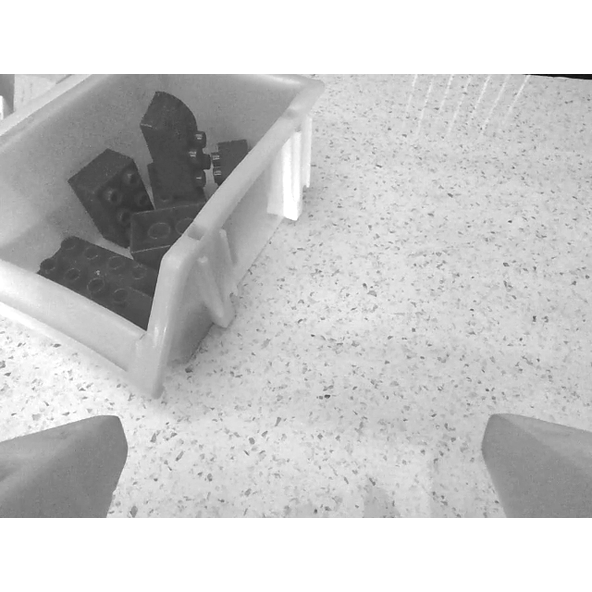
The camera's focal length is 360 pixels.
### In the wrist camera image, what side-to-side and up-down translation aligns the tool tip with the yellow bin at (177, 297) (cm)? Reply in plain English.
The move is 4.8 cm to the left and 1.1 cm up.

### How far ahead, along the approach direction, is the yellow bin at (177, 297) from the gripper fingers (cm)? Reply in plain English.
5.8 cm.

